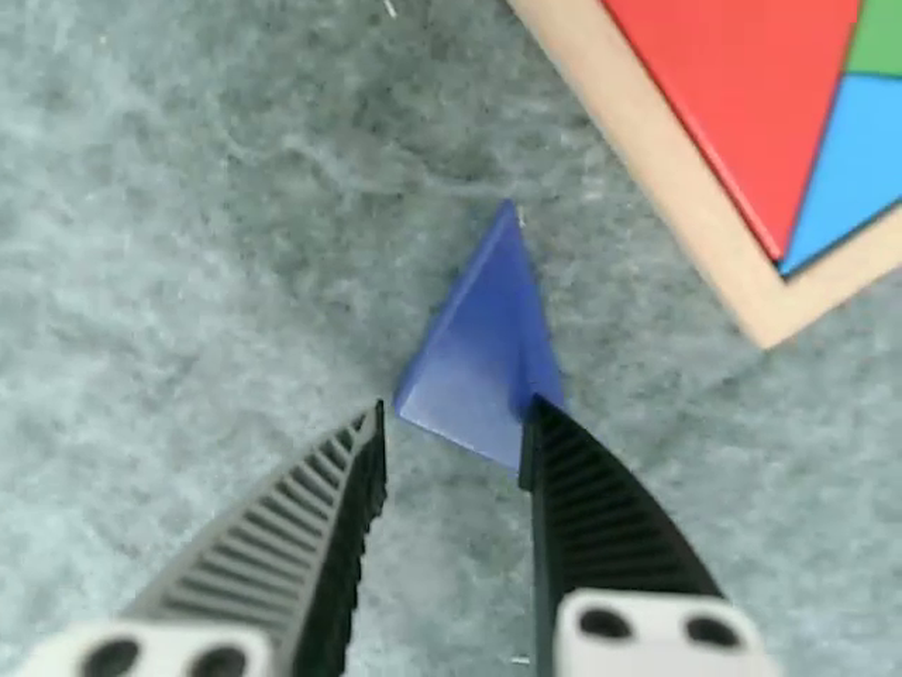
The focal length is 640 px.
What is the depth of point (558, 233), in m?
0.114
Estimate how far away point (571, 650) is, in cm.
6.9
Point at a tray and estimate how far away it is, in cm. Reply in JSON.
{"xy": [656, 140], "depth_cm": 10.1}
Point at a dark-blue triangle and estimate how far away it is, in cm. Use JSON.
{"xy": [486, 339], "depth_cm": 11.9}
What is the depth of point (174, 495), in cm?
13.9
